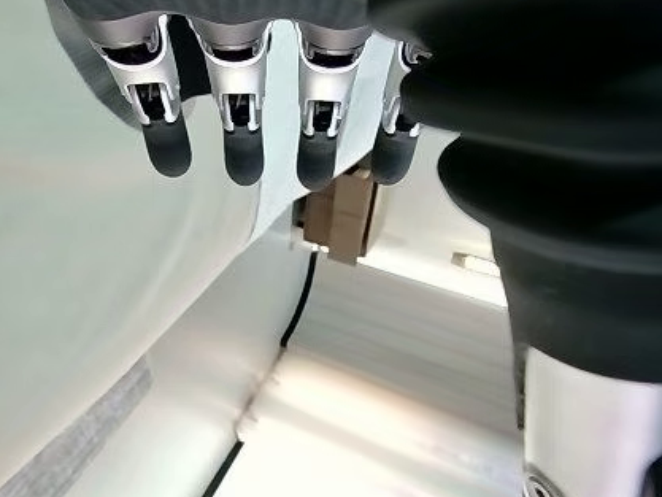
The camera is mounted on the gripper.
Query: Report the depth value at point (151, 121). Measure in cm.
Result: Maybe 15.6 cm.
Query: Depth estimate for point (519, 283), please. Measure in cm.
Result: Depth: 9.5 cm.
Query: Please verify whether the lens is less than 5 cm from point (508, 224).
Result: no
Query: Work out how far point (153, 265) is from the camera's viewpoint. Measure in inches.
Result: The depth is 19.6 in.
